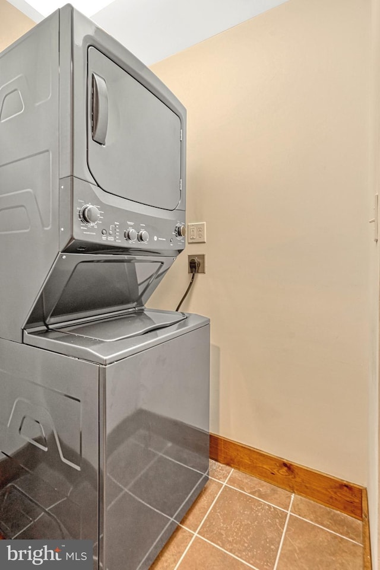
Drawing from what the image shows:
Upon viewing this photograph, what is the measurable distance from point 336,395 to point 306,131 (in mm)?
1264

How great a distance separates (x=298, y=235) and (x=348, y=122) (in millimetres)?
531

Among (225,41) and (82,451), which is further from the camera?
(225,41)

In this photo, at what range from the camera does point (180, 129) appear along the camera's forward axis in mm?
1466

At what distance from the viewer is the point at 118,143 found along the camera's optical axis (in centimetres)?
108

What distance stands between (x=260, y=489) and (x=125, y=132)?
176 cm

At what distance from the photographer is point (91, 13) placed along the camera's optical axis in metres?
1.70

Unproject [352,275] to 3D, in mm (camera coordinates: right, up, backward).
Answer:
(737, 43, -1373)

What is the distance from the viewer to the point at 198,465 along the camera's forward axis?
4.72ft

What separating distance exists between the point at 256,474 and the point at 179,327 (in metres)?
0.99

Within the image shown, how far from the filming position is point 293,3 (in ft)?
4.85

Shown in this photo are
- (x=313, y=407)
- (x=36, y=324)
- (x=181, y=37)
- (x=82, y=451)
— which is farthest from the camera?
(x=181, y=37)

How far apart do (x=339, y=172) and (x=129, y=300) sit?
118 centimetres

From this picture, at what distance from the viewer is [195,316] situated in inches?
60.4

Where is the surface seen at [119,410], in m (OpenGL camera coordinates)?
(-0.22, -0.38, -0.92)

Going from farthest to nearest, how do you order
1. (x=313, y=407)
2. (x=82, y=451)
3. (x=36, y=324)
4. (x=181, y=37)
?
(x=181, y=37)
(x=313, y=407)
(x=36, y=324)
(x=82, y=451)

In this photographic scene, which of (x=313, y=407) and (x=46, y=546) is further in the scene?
(x=313, y=407)

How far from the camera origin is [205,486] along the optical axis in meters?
1.55

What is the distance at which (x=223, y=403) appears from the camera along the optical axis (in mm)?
1744

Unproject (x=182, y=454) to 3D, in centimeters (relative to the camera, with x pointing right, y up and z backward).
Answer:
(-3, -72, -129)

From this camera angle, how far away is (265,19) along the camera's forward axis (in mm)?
1557

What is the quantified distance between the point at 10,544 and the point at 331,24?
8.29 feet
